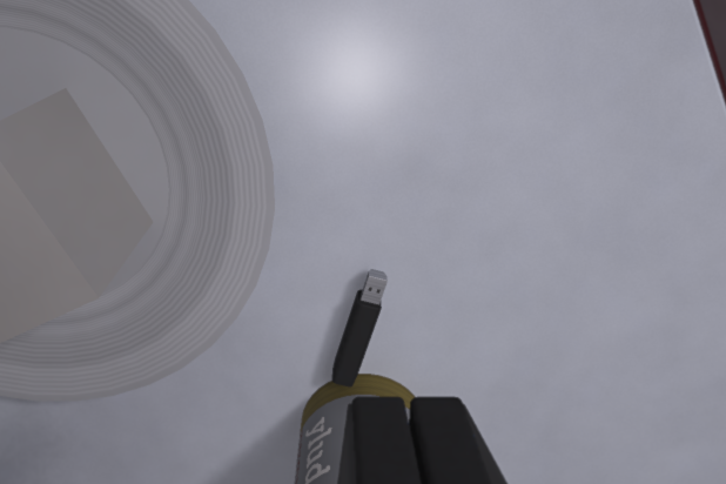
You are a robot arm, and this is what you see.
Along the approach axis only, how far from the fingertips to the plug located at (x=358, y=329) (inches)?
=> about 6.2 inches
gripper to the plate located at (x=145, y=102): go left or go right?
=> left
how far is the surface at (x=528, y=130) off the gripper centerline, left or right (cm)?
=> 6.5 centimeters to the right
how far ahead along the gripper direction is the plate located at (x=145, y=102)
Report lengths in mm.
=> about 156 millimeters
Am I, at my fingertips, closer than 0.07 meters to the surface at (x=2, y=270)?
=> no
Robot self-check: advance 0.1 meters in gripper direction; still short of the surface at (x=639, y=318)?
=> yes
